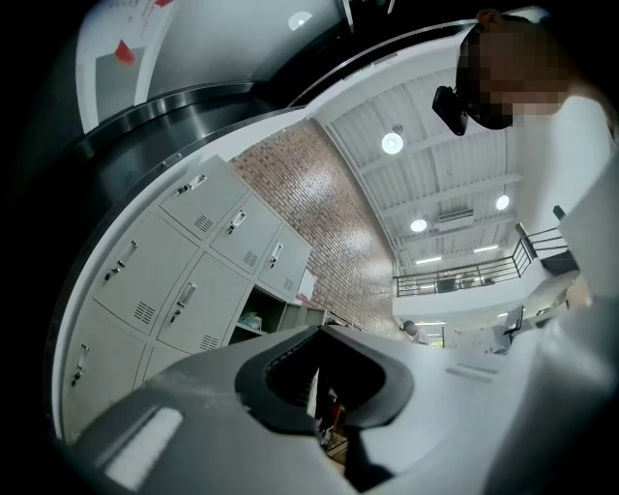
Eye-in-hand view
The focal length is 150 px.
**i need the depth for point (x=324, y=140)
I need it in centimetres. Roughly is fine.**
285 cm

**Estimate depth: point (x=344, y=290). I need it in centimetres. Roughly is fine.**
211 cm

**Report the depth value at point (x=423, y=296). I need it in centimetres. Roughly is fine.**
364 cm

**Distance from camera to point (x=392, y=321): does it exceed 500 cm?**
No

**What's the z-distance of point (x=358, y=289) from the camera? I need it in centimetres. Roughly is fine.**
244 cm

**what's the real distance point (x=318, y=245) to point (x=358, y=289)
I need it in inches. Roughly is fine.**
47 in

